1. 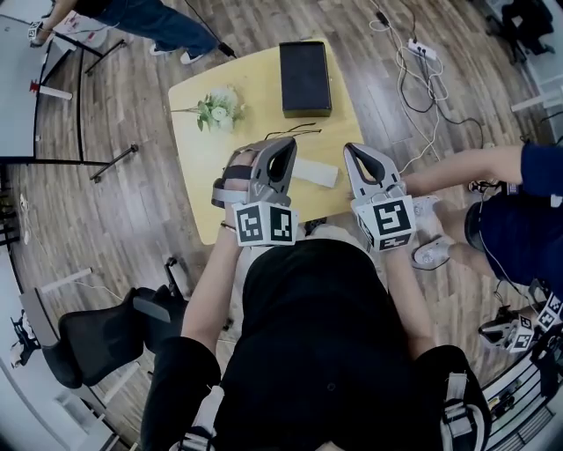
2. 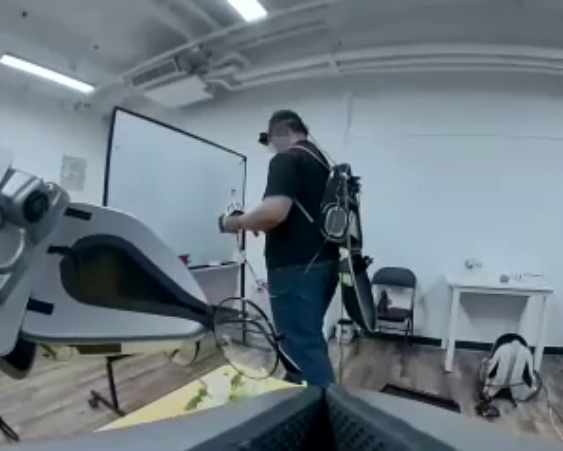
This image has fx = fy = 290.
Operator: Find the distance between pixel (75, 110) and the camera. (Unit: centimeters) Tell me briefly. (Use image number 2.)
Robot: The depth of pixel (75, 110) is 428 centimeters.
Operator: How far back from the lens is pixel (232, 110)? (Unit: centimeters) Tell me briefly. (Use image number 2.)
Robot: Judging by eye, pixel (232, 110) is 381 centimeters from the camera.
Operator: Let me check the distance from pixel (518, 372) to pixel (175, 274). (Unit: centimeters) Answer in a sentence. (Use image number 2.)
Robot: The actual distance between pixel (518, 372) and pixel (175, 274) is close to 230 centimeters.
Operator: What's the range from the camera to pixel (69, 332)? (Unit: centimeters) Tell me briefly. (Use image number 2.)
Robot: Pixel (69, 332) sits 13 centimeters from the camera.
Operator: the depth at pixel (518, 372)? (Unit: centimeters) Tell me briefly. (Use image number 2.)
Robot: The camera sees pixel (518, 372) at a depth of 143 centimeters.
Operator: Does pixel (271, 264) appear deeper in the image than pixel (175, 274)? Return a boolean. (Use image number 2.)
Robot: True
